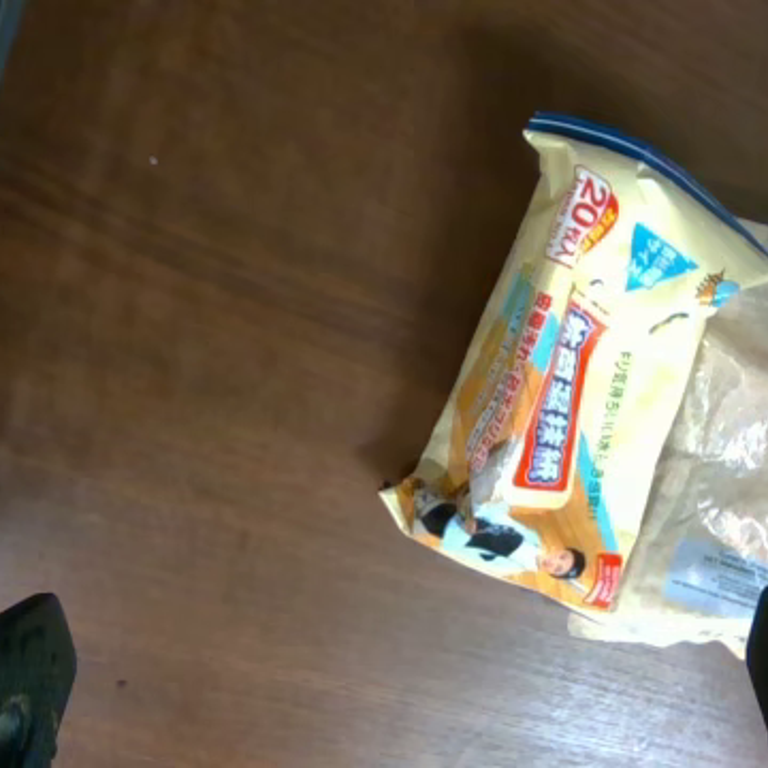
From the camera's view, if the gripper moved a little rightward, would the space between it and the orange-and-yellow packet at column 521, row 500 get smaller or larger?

Smaller.

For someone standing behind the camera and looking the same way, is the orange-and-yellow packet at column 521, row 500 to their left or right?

Right.

